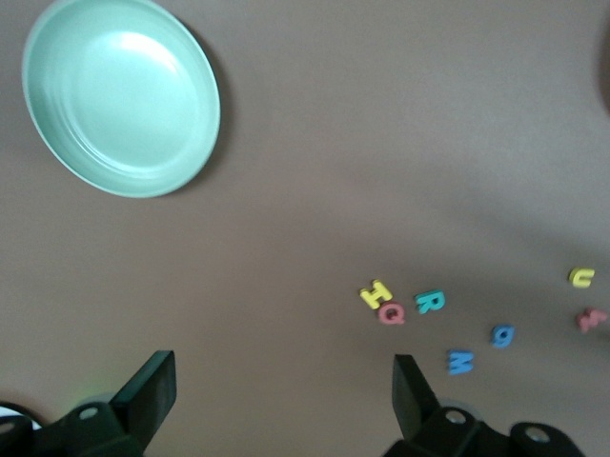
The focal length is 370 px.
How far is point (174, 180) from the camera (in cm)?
40.8
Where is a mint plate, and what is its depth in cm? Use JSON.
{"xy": [122, 96], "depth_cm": 39.5}
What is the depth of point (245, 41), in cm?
37.7
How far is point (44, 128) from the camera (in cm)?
38.8
